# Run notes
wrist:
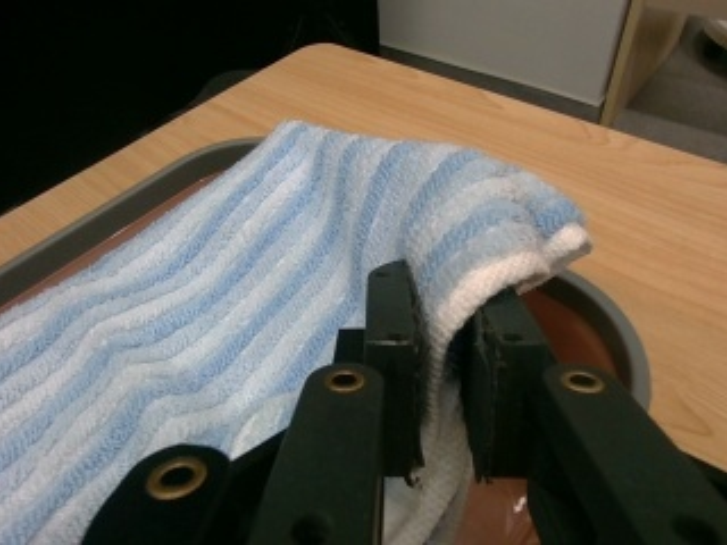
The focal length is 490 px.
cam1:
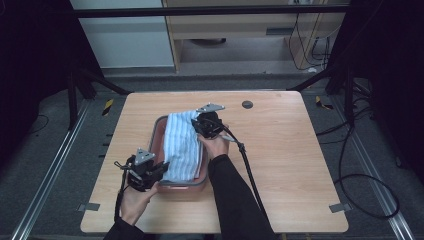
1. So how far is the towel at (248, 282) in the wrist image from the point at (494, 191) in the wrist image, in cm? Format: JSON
{"result_cm": 10.3}
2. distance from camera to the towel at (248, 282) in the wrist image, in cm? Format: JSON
{"result_cm": 18.3}
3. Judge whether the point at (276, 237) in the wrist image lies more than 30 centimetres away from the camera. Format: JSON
{"result": false}
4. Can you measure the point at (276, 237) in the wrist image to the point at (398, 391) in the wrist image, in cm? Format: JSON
{"result_cm": 11.9}
